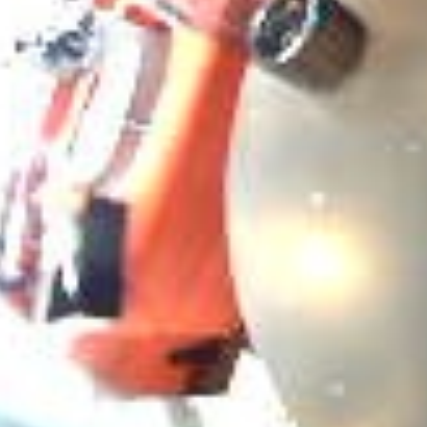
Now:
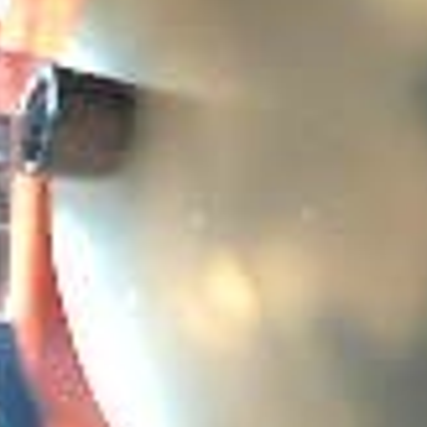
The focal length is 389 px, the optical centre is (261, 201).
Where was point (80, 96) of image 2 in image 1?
[335, 15]
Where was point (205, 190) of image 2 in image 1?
[418, 127]
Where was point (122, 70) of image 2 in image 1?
[361, 5]
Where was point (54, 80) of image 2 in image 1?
out of view
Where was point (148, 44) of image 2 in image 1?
out of view
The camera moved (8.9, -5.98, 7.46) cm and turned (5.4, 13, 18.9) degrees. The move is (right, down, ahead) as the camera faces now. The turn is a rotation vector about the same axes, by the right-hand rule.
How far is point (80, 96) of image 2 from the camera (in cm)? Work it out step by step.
Match in image 1: (335, 15)
Lens distortion: too large to triangulate
Depth by eye ≈ 35.1 cm
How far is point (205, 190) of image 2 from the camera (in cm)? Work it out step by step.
Match in image 1: (418, 127)
Lens distortion: too large to triangulate
Depth by eye ≈ 31.8 cm
